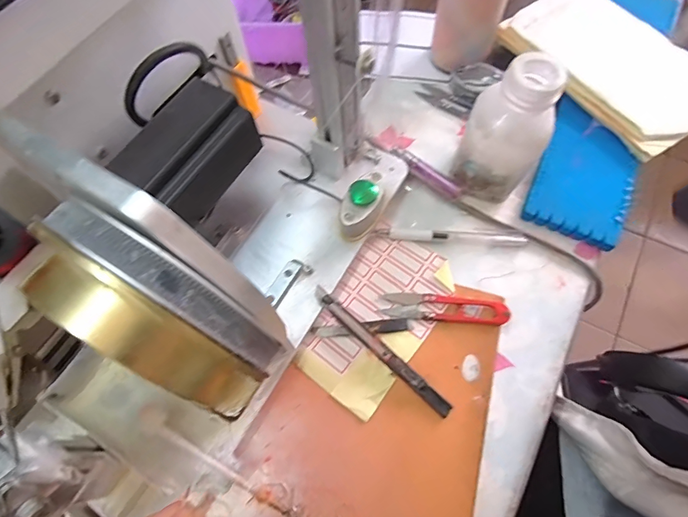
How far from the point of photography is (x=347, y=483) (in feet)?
0.945

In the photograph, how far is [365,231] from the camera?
13.78 inches

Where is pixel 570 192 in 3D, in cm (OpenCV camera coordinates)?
(20.4, -5.9, 36.7)

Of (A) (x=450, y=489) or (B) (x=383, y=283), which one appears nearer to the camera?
(A) (x=450, y=489)

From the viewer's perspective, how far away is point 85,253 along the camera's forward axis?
0.140 meters

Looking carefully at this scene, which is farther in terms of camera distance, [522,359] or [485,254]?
[485,254]

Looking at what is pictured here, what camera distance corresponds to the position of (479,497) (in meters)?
0.281

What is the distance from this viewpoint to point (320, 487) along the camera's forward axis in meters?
0.289

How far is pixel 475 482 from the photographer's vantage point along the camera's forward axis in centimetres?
28.5

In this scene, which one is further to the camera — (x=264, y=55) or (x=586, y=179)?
(x=264, y=55)

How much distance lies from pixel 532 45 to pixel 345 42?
0.842 feet

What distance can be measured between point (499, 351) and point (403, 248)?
116mm

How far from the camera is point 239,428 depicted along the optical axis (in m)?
0.287

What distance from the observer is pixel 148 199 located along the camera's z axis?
0.482 ft

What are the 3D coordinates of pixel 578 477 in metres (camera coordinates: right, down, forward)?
(0.207, 0.194, 0.361)

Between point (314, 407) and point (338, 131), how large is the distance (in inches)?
8.49

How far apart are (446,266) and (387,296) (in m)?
0.058

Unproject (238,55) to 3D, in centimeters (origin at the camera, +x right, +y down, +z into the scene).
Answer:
(-9.2, -17.7, 35.6)

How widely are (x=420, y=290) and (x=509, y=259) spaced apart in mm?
85

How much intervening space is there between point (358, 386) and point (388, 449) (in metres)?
0.049

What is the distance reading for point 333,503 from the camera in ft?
0.932

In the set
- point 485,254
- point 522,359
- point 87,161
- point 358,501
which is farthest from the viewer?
point 485,254

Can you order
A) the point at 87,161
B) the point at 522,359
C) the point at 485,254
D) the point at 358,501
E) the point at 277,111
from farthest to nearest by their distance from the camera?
1. the point at 277,111
2. the point at 485,254
3. the point at 522,359
4. the point at 358,501
5. the point at 87,161
